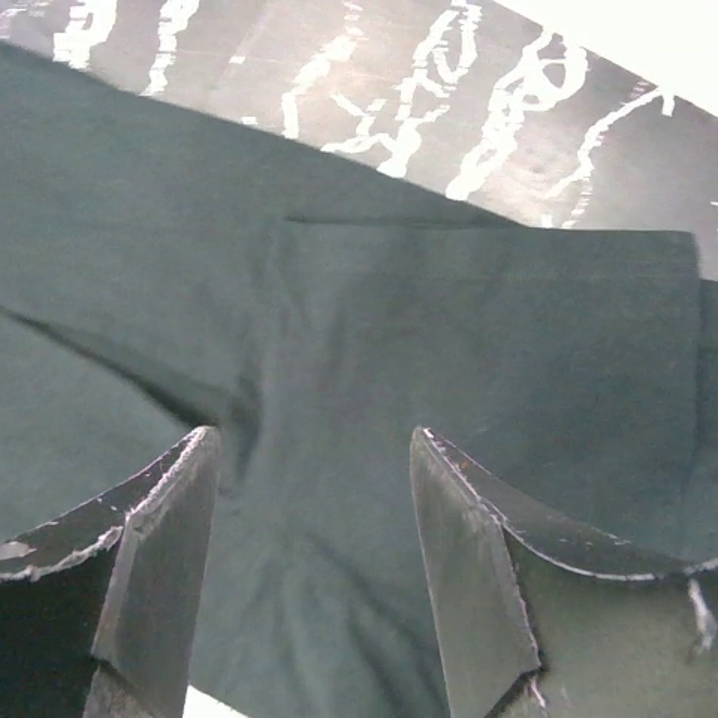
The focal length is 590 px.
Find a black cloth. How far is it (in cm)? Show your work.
Location: (86, 269)
Edges: (193, 674), (345, 162)
Size in pixels = sqrt((345 - 193)**2 + (674 - 162)**2) = 534 px
True size ~ 25.5 cm
Depth = focal length * true size / size in pixels = 590 * 25.5 / 534 = 28.2 cm
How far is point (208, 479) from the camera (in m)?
0.138
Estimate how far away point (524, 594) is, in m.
0.070
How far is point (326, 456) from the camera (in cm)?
27.3
